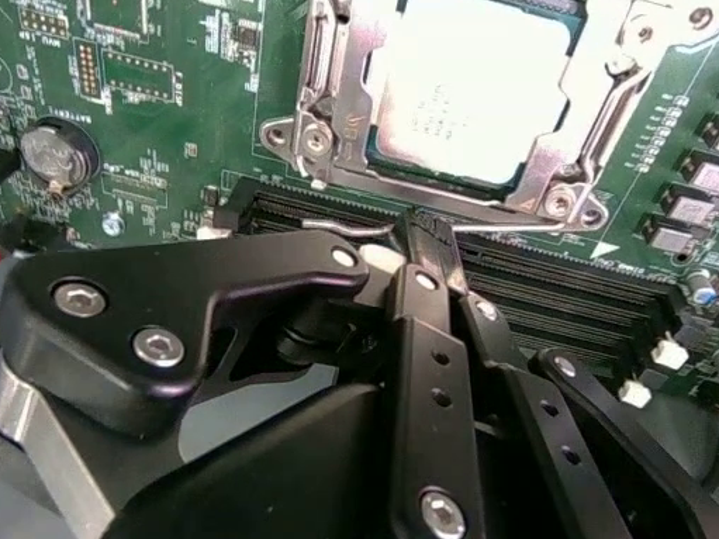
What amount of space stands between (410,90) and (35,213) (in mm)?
137

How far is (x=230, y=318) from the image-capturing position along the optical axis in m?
0.093

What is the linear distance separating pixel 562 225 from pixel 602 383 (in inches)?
2.70

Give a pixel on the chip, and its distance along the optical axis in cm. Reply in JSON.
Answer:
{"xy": [472, 80], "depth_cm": 13.4}

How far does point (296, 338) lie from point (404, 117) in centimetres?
6.5

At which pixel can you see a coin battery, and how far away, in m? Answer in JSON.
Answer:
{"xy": [52, 155], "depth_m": 0.169}

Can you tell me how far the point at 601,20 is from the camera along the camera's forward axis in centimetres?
12.3

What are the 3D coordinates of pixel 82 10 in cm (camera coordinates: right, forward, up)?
(-7.2, 14.7, 6.7)

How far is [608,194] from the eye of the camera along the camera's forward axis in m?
0.155

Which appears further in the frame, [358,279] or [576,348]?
[576,348]

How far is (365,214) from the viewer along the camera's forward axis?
16.9 cm

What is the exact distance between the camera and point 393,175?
0.512ft

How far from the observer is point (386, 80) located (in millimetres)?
138

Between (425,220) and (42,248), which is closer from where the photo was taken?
(425,220)

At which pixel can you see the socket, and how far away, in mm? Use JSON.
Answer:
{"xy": [563, 201], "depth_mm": 152}

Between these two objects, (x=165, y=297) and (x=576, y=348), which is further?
(x=576, y=348)

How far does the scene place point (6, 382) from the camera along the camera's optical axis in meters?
0.073

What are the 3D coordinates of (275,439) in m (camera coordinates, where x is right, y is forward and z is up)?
(-0.011, 0.073, -0.022)

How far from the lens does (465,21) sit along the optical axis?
0.416 ft

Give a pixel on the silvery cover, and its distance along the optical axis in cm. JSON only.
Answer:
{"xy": [624, 34], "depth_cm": 12.5}

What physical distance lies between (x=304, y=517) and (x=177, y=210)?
137mm
